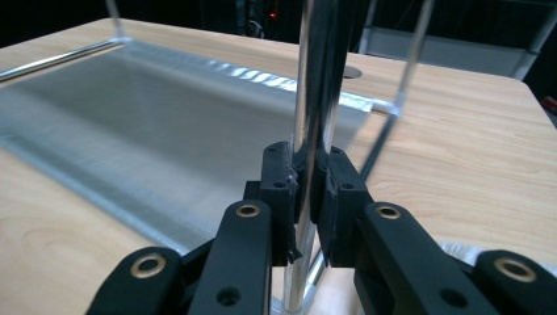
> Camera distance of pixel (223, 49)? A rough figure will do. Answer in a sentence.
That's 0.49 metres.
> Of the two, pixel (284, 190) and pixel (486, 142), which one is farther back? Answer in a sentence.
I'd go with pixel (486, 142).
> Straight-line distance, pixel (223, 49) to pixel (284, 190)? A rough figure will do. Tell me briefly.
Estimated: 0.47 metres.
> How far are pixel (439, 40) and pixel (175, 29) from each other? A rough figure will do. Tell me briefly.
Just about 1.34 metres.
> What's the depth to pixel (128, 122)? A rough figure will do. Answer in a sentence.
It's about 0.31 metres away.
